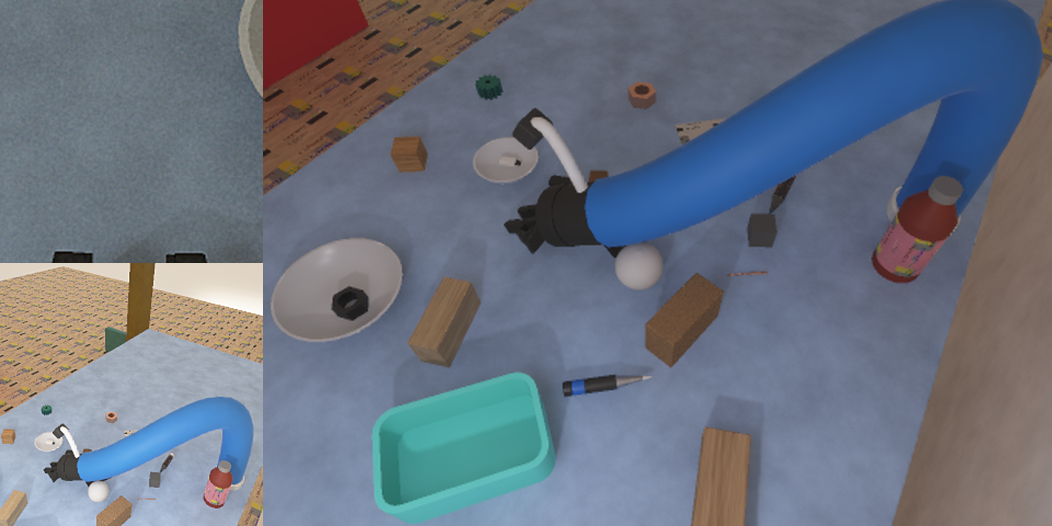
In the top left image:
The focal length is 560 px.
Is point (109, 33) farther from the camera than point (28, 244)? Yes.
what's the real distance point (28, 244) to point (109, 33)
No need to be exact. Around 8 cm.
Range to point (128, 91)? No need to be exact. Around 19 cm.
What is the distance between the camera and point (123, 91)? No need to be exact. Around 19 cm.
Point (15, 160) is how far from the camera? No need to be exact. Around 18 cm.
